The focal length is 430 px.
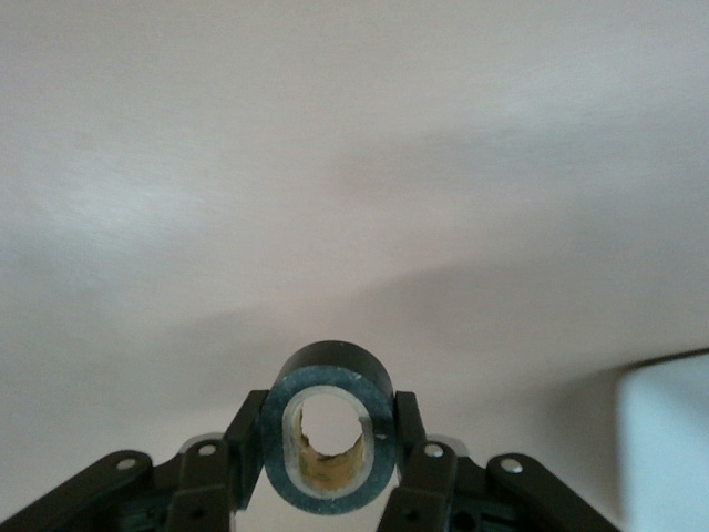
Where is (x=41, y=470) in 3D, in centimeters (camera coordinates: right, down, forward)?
(-19.5, 12.3, 26.3)

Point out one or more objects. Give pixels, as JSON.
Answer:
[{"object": "black tape ring", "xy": [330, 365]}]

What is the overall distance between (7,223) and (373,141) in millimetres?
206

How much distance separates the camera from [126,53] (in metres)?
0.22

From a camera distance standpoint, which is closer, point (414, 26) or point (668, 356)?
point (414, 26)

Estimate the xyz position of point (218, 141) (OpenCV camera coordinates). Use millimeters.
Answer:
(-75, -70, 232)

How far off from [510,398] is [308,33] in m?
0.24

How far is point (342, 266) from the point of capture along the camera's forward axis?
25.0cm

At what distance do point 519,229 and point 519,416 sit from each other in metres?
0.12

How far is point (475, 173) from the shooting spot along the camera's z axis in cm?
24.4

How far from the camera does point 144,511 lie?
104 mm

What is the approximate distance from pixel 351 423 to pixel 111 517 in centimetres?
18.2

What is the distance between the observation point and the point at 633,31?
0.23 meters

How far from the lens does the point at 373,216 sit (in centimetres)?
24.5

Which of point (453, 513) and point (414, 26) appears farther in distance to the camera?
point (414, 26)

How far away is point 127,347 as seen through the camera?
0.25 meters

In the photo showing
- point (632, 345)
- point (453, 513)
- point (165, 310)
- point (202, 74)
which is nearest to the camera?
point (453, 513)

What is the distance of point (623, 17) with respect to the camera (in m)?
0.23
